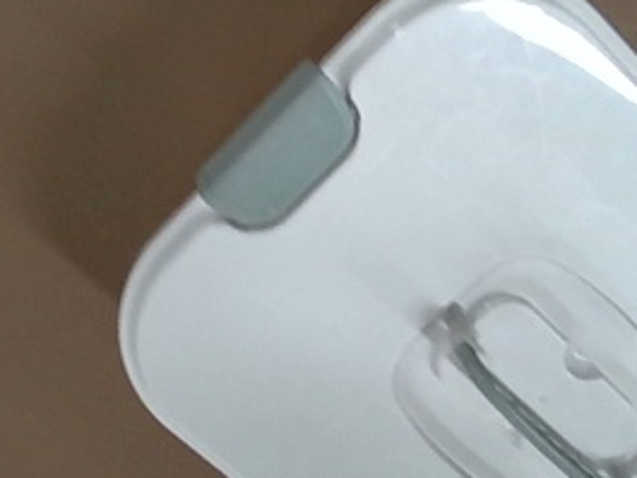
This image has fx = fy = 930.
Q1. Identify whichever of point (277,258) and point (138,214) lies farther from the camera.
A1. Looks like point (138,214).

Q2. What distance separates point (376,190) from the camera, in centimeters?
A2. About 35.6 centimeters from the camera.

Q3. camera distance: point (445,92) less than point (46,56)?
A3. yes

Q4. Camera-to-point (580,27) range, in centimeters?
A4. That's 34.4 centimeters.

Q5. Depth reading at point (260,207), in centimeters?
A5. It's roughly 35.1 centimeters from the lens.

